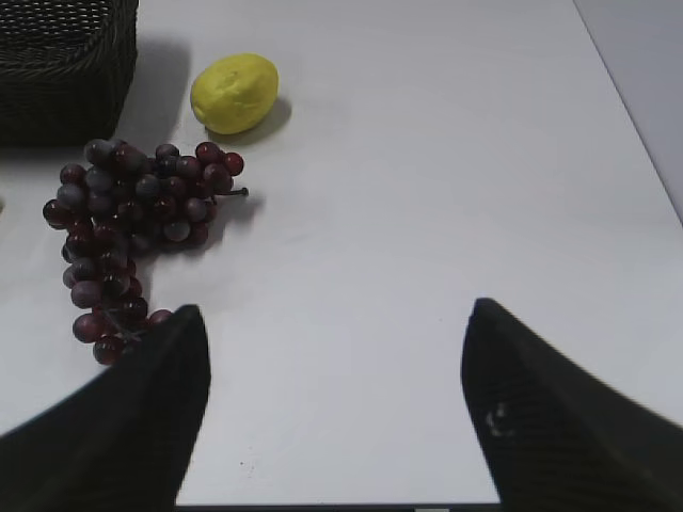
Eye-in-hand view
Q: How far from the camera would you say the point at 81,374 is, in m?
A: 0.335 metres.
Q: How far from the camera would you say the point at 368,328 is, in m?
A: 0.355 metres.
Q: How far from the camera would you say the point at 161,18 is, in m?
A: 0.574 metres.
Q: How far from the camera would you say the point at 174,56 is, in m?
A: 0.535 metres.
